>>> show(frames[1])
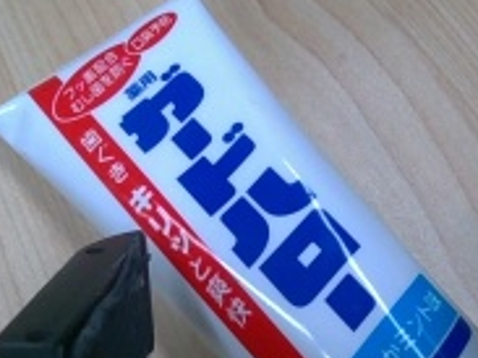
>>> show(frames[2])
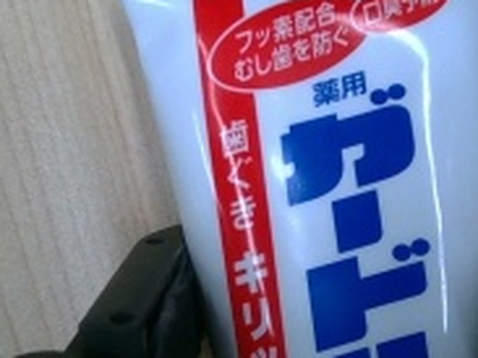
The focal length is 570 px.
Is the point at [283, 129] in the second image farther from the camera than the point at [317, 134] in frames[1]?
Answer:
No.
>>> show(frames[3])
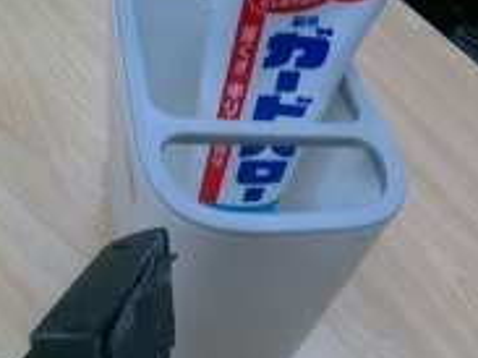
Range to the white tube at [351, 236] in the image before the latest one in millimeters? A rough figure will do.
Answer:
71 mm.
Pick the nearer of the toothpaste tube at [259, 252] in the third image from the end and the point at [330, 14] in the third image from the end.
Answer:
The toothpaste tube at [259, 252] in the third image from the end.
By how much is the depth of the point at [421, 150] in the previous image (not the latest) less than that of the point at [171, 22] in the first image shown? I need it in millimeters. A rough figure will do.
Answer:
67 mm.
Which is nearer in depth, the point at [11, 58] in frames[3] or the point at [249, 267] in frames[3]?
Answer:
The point at [249, 267] in frames[3].
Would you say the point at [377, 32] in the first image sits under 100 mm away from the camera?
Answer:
No.
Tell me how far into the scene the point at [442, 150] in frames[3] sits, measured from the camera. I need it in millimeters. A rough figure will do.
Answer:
365 mm.
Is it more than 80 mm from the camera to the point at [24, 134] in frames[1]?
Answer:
Yes.
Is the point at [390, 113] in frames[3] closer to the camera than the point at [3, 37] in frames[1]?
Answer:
No.
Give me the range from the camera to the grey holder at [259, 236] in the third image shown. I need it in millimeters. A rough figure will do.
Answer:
151 mm.
